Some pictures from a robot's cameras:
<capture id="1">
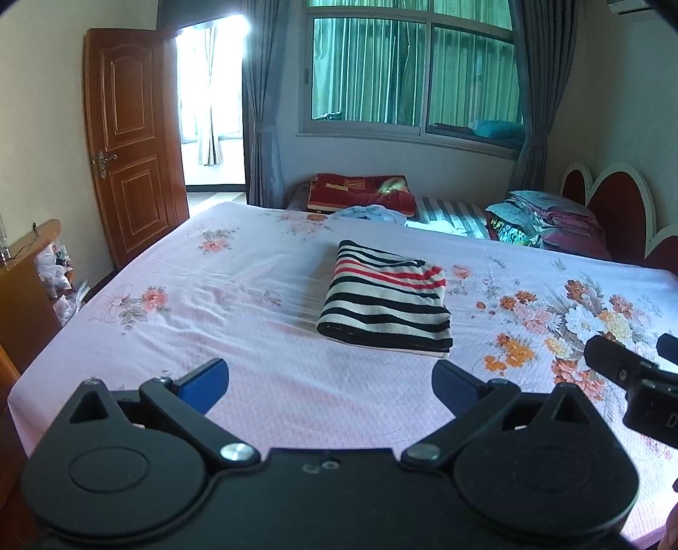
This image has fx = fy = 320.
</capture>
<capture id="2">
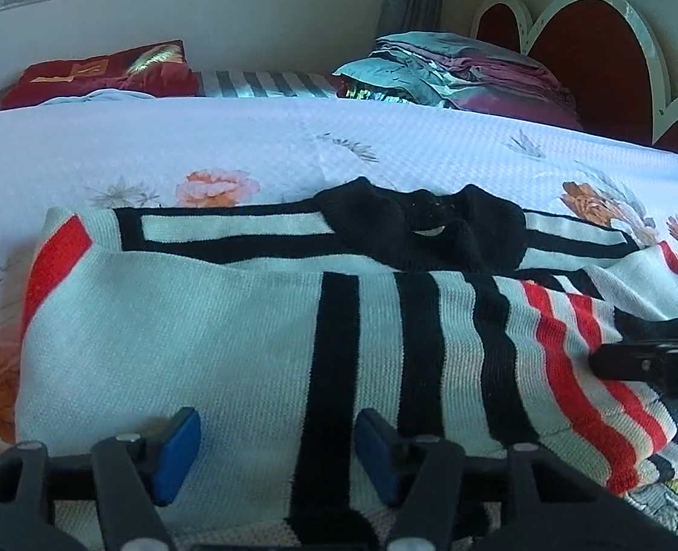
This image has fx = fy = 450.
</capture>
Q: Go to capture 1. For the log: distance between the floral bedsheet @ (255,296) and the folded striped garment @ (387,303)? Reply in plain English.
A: The direct distance between the floral bedsheet @ (255,296) and the folded striped garment @ (387,303) works out to 24.7 centimeters.
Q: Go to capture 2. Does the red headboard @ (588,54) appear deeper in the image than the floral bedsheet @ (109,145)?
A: Yes.
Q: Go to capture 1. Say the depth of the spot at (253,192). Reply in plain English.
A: The z-distance from the camera to the spot at (253,192) is 214.6 centimeters.
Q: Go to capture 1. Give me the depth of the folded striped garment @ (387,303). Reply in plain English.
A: From the lens, the folded striped garment @ (387,303) is about 51.2 centimeters away.
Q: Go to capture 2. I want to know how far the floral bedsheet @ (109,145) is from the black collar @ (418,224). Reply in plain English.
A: Measured point to point, the floral bedsheet @ (109,145) and the black collar @ (418,224) are 25.2 centimeters apart.
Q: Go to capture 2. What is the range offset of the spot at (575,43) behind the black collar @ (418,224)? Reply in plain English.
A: How much farther the spot at (575,43) is than the black collar @ (418,224) from the camera: 94.8 centimeters.
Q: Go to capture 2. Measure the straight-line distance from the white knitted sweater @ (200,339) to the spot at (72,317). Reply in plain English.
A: The white knitted sweater @ (200,339) and the spot at (72,317) are 5.5 centimeters apart.
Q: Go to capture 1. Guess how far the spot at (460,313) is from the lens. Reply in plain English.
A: The camera is separated from the spot at (460,313) by 56.6 centimeters.
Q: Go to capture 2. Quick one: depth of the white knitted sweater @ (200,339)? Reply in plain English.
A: In camera coordinates, the white knitted sweater @ (200,339) has a depth of 17.6 centimeters.
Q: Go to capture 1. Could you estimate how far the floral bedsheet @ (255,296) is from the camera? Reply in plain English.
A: The scene depth at the floral bedsheet @ (255,296) is 58.4 centimeters.
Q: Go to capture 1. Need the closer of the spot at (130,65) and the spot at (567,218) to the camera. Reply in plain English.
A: Of the spot at (130,65) and the spot at (567,218), the shallower in depth is the spot at (567,218).
